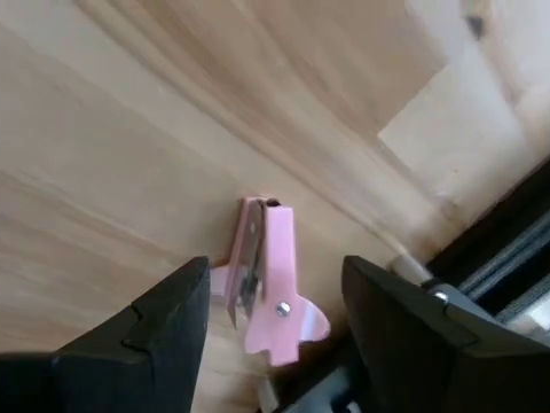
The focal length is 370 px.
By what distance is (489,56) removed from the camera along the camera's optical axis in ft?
0.48

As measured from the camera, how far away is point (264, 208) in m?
0.13

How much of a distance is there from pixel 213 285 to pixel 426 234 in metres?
0.11

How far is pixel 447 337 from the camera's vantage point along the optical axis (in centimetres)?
6.4

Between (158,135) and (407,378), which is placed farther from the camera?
(158,135)

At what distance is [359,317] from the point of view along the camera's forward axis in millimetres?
95

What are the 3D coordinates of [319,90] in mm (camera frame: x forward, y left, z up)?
(128, -15, 40)

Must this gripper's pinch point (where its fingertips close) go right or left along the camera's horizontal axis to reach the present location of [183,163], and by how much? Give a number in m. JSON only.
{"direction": "left", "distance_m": 0.034}

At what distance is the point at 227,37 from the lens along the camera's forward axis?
0.11 metres

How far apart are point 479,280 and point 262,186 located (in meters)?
0.13

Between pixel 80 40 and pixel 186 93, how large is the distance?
3.2cm

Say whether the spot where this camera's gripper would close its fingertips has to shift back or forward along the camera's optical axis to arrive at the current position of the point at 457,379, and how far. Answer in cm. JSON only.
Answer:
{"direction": "back", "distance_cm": 4.9}

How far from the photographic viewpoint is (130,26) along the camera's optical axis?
97 mm

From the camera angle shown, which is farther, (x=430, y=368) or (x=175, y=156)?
(x=175, y=156)

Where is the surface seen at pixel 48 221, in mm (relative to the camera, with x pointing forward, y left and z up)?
(119, 77, -5)

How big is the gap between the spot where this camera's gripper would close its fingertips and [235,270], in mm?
45

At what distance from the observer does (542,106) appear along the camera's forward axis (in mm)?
171

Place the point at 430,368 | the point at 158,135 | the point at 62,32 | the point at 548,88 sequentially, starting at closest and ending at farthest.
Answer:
the point at 430,368
the point at 62,32
the point at 158,135
the point at 548,88

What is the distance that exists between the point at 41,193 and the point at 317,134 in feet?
0.32

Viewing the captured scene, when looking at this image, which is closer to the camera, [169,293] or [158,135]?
[169,293]

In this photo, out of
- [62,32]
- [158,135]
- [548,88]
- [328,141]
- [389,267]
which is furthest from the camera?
[389,267]

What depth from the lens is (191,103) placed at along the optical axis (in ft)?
0.38

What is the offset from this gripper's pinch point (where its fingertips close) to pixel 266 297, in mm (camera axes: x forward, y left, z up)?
(16, 5, -12)

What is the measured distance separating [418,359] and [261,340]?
6.7 centimetres

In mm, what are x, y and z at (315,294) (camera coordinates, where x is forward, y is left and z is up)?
(193, -20, -45)

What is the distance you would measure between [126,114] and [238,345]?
136 millimetres

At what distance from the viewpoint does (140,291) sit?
0.15 m
